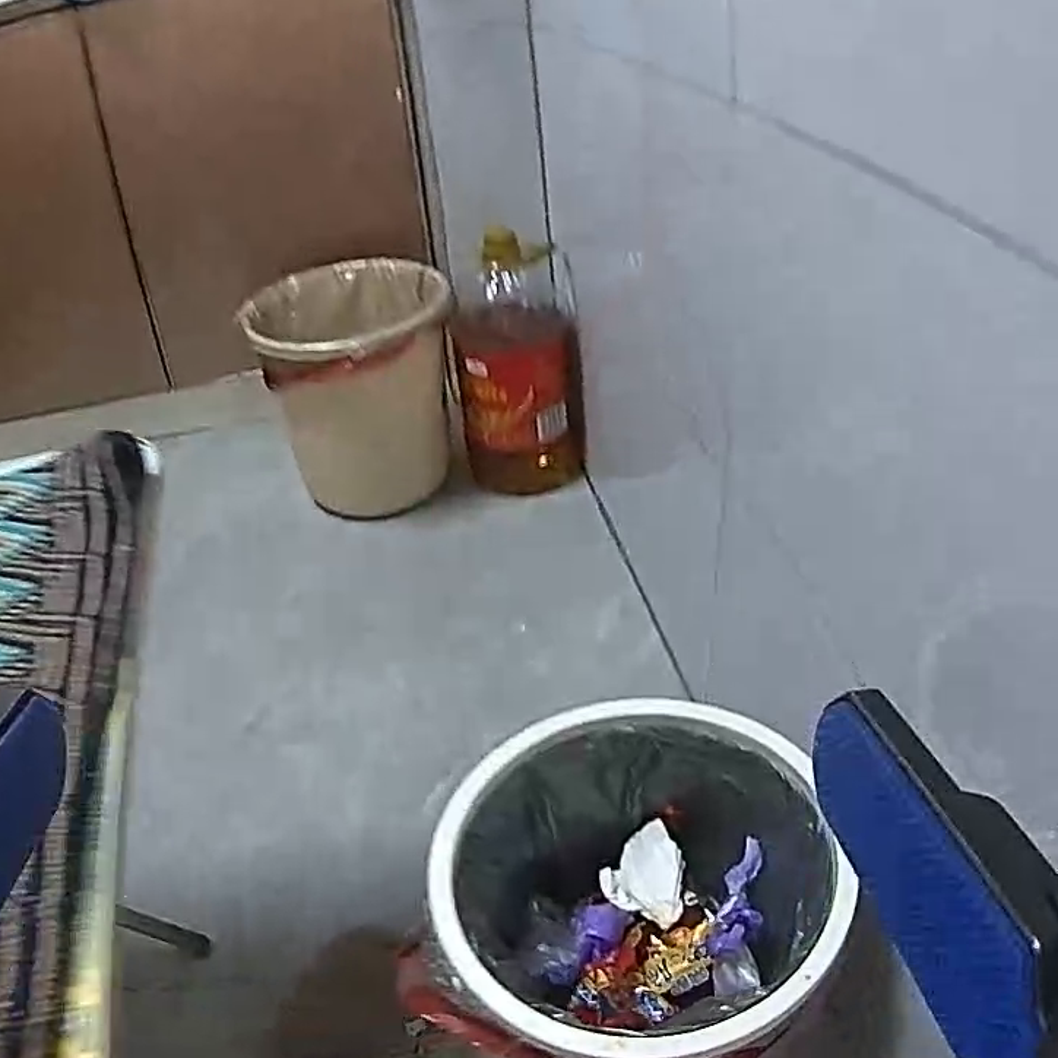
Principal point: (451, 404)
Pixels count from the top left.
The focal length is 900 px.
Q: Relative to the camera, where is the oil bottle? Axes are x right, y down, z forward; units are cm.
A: (9.3, -13.3, 113.4)
